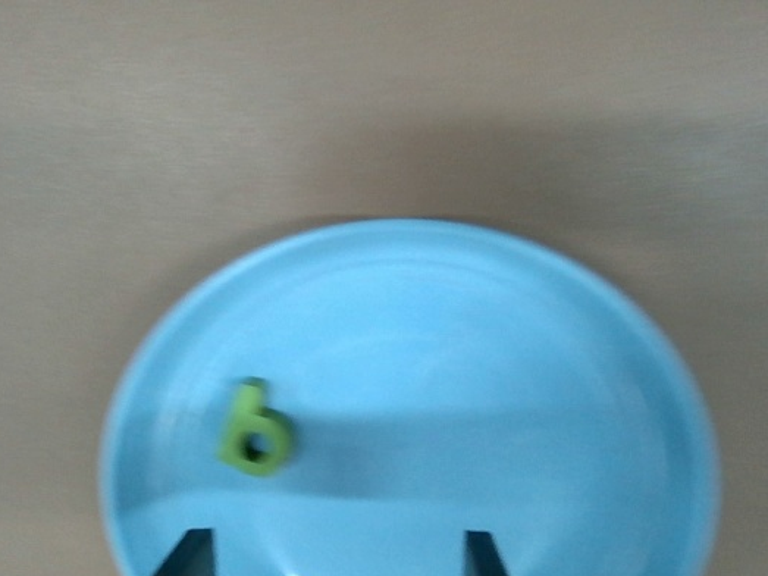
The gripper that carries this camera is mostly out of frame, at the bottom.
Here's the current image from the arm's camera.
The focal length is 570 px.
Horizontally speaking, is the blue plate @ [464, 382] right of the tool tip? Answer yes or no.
Yes
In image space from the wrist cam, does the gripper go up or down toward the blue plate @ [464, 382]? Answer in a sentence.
It has to go up to point at the blue plate @ [464, 382].
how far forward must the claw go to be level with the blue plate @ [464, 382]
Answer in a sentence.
I'd say 35mm.
